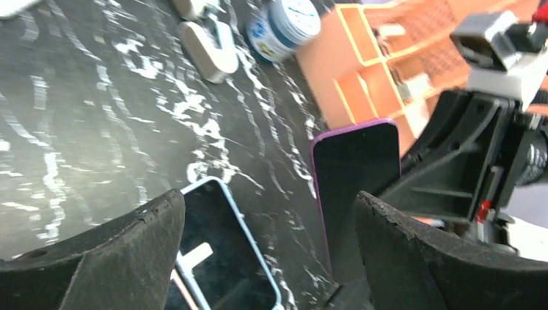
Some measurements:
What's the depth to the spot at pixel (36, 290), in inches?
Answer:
2
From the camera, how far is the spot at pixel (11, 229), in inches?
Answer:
8
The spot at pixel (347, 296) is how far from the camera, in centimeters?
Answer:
41
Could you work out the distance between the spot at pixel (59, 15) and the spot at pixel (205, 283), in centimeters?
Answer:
26
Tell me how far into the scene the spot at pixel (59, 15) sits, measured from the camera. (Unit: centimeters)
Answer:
27
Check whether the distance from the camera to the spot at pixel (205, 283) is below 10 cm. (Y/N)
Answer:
N.
